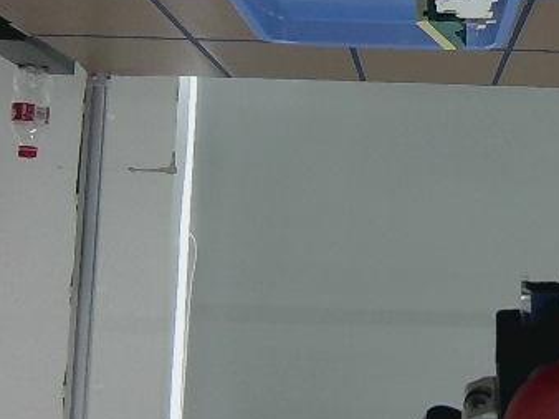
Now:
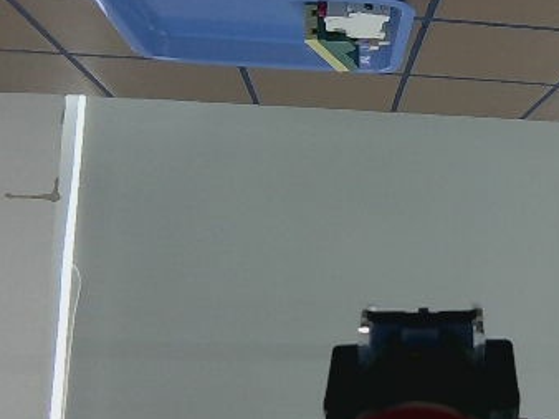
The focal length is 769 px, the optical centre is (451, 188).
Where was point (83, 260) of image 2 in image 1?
[199, 230]
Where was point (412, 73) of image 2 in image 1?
[515, 48]
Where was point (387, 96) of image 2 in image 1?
[490, 71]
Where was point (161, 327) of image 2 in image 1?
[271, 292]
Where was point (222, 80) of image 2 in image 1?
[333, 60]
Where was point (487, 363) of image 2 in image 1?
moved
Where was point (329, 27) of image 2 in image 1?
[440, 8]
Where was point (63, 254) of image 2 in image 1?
[181, 224]
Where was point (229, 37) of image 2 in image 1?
[342, 20]
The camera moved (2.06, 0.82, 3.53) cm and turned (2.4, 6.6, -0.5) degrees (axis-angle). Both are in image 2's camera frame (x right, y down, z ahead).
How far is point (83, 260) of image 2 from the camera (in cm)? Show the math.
Match in image 1: (199, 230)
Lens distortion: small
Corrected for the turn = (199, 230) rotated by (-2.4, -6.6, 0.5) degrees = (95, 262)
Shift in x = 95 - 83 = 12 px
Pixels from centre = 95 - 451 = -356 px
Depth = (focal length * move right - pixels from centre * move ahead) / shift = (769 * 2.06 - (-356) * 3.53) / 12 = (1584.14 - (-1256.68)) / 12 = 2840.82 / 12 = 236.7 cm
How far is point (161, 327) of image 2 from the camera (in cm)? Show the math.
Match in image 1: (271, 292)
Lens distortion: small
Corrected for the turn = (271, 292) rotated by (-2.4, -6.6, 0.5) degrees = (172, 327)
Shift in x = 172 - 161 = 11 px
Pixels from centre = 172 - 451 = -279 px
Depth = (focal length * move right - pixels from centre * move ahead) / shift = (769 * 2.06 - (-279) * 3.53) / 11 = (1584.14 - (-984.87)) / 11 = 2569.01 / 11 = 233.5 cm
